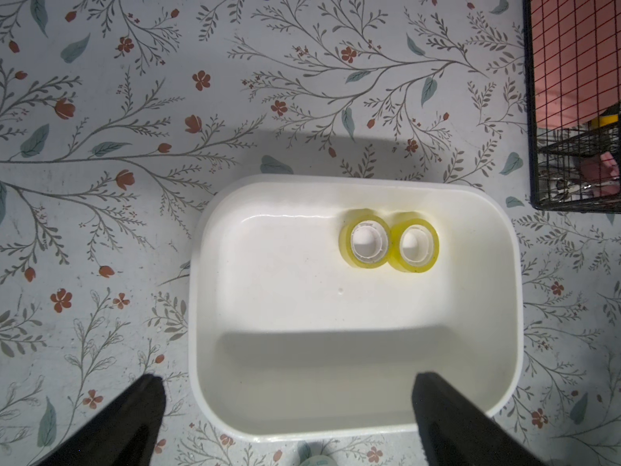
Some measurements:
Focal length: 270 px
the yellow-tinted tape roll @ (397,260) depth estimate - 10 inches
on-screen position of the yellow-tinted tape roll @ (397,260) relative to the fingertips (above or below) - Above
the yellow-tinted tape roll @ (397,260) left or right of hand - Right
